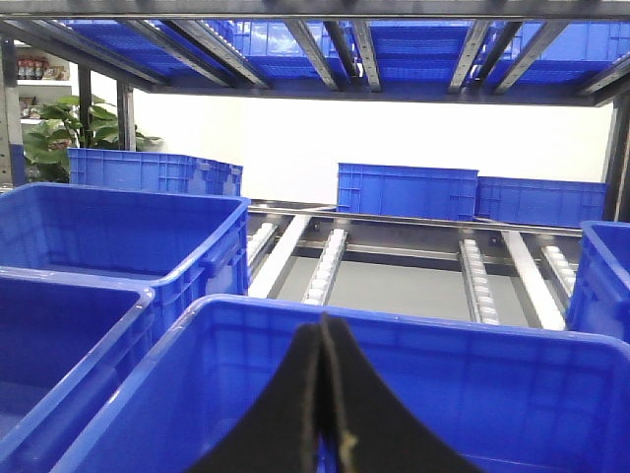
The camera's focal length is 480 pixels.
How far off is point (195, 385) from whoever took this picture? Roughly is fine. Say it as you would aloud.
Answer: twenty inches
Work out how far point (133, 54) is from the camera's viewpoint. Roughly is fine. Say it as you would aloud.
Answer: seventy-four inches
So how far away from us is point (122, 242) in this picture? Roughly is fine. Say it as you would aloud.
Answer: thirty-six inches
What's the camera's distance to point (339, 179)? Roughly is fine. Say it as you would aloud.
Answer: sixty inches
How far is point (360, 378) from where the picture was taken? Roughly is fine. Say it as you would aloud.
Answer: three inches
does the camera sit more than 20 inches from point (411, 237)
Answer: yes
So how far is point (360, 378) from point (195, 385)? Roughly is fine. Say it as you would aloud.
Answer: eighteen inches
